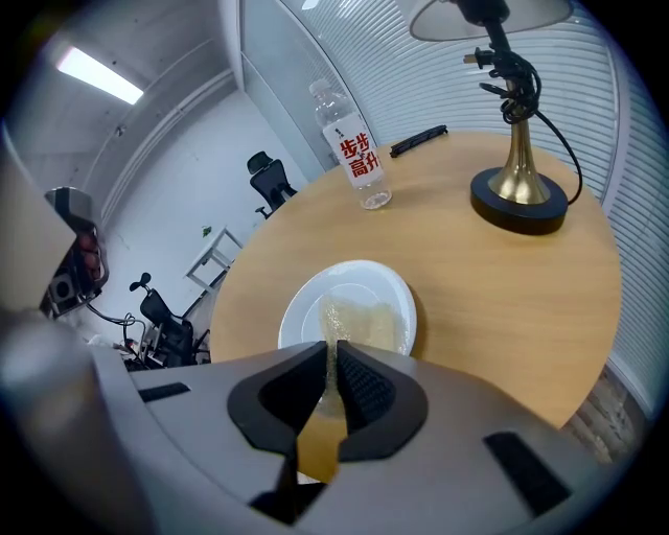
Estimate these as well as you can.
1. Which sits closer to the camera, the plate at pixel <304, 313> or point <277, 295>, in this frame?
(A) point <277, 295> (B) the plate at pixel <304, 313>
B
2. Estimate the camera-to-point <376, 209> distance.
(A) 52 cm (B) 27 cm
B
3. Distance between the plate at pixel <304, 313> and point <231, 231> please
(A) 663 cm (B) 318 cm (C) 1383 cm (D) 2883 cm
B
